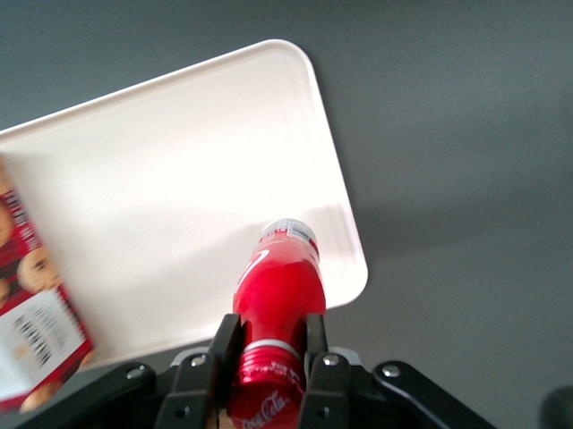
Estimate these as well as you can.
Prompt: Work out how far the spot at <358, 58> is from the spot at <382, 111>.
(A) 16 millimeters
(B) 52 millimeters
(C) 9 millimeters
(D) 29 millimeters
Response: B

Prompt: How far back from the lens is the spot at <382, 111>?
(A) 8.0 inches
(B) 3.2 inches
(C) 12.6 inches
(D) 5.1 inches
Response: C

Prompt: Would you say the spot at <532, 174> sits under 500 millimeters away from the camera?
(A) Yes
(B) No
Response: A

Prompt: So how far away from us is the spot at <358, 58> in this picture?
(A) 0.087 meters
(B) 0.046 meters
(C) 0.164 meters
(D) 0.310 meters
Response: D

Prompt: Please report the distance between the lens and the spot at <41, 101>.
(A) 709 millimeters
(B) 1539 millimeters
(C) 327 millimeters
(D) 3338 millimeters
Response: C

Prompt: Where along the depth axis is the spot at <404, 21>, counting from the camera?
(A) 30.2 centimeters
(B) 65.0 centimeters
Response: A

